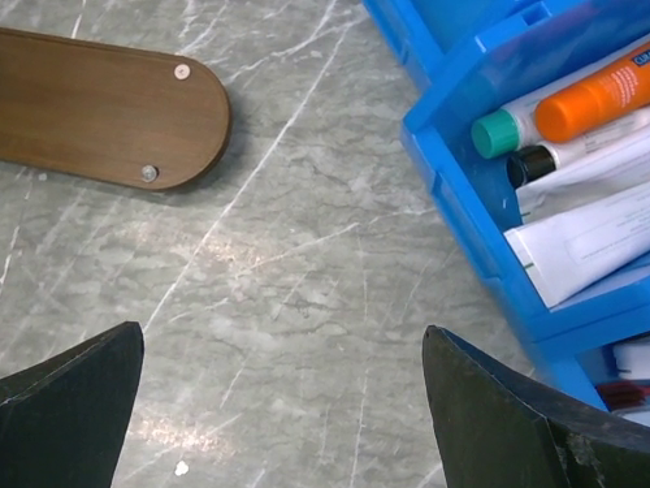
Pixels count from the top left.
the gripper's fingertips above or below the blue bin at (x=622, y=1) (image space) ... below
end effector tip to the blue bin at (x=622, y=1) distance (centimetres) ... 27.3
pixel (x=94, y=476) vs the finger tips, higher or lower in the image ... lower
